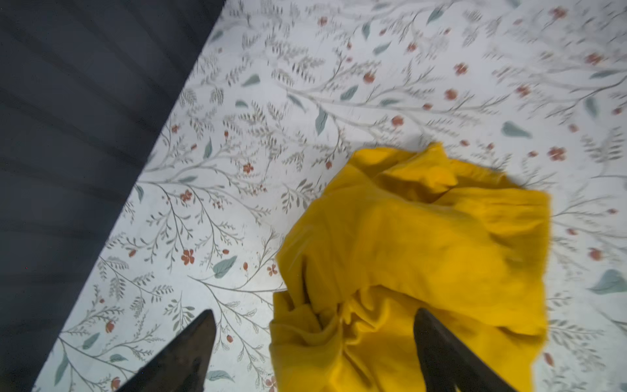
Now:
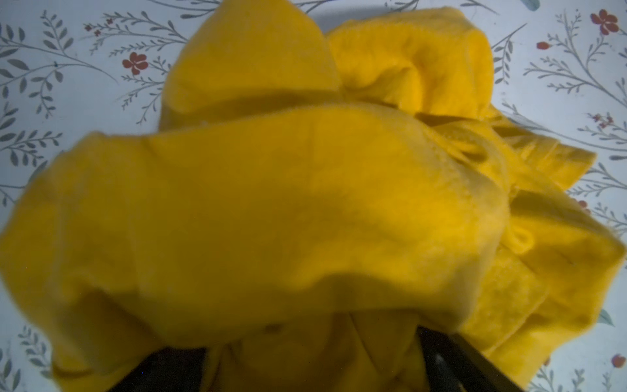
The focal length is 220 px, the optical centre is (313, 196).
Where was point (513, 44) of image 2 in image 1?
[501, 21]
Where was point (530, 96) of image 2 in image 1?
[505, 42]
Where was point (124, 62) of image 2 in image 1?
[318, 21]
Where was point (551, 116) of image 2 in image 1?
[516, 51]
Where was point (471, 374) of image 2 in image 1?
on the gripper
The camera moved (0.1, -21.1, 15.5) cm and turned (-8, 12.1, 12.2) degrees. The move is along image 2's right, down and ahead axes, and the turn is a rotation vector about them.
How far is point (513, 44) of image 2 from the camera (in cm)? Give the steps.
Same point in image 1: (501, 21)
Lens distortion: small, but non-square pixels can throw off triangulation
Depth by eye ≈ 14.6 cm
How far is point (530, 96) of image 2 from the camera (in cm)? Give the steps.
Same point in image 1: (505, 42)
Lens distortion: small, but non-square pixels can throw off triangulation
Depth by eye ≈ 14.1 cm
